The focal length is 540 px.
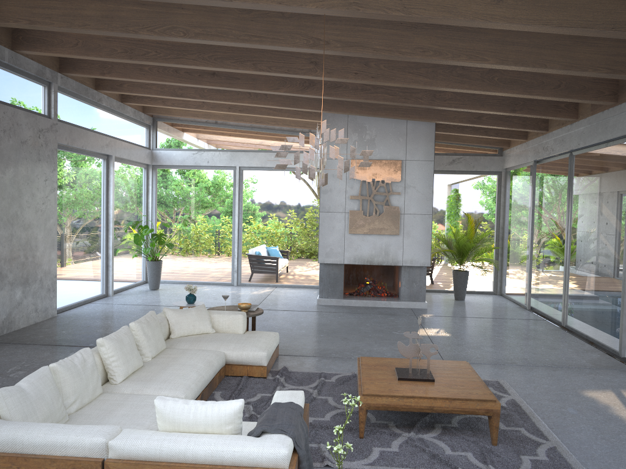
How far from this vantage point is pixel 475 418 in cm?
458

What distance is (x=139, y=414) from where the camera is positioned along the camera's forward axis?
12.1 ft

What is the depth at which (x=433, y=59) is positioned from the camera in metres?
5.63

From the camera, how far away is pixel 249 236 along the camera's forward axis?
12.2 meters

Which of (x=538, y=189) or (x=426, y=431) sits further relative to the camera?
(x=538, y=189)

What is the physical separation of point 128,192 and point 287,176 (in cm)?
339

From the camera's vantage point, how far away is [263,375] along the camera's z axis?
5502 mm

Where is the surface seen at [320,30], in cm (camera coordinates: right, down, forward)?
(8, -215, 570)

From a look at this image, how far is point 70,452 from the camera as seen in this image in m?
2.81

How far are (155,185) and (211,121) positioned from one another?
1921 mm

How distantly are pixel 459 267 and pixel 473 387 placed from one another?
25.8 ft

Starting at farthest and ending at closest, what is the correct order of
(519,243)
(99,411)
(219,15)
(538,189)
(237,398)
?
(519,243) → (538,189) → (219,15) → (237,398) → (99,411)

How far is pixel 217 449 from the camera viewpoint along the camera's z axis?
2.76 meters

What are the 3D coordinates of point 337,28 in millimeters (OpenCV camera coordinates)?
(253, -2164, 5687)

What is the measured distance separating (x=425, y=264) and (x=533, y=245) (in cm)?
210

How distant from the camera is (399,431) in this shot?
4.26 meters

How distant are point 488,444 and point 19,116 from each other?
6.98 metres

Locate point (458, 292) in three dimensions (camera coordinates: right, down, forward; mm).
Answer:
(2919, 1156, 10852)

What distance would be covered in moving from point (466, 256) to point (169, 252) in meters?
6.52

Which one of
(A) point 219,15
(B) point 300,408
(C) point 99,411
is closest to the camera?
(B) point 300,408

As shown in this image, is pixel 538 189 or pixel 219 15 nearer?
pixel 219 15

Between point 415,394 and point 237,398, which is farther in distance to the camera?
point 237,398

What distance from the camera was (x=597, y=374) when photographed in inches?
235
